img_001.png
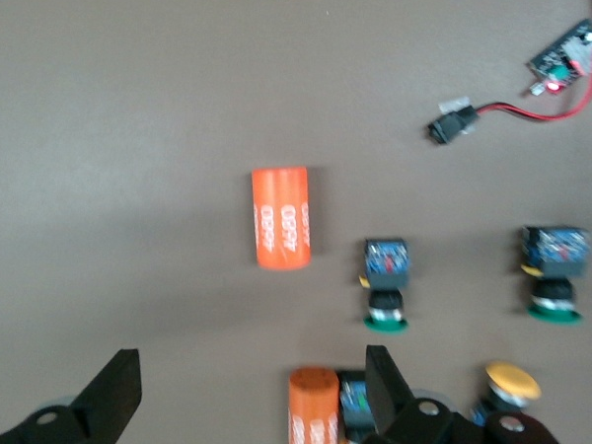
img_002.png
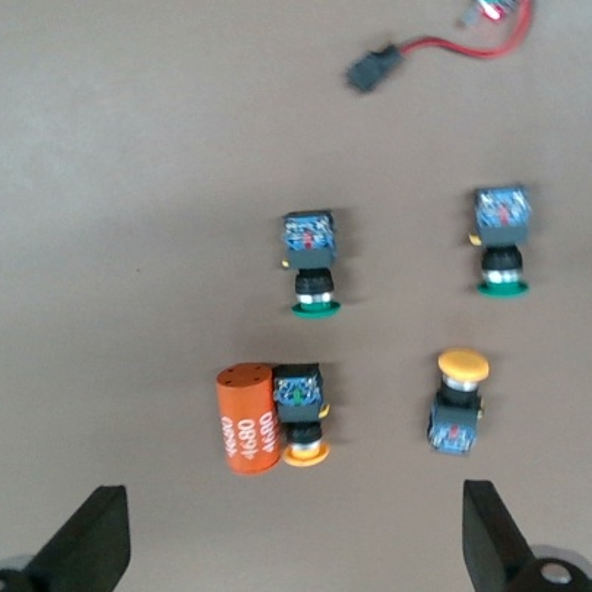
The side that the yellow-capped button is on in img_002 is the right.
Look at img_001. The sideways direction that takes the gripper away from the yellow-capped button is left.
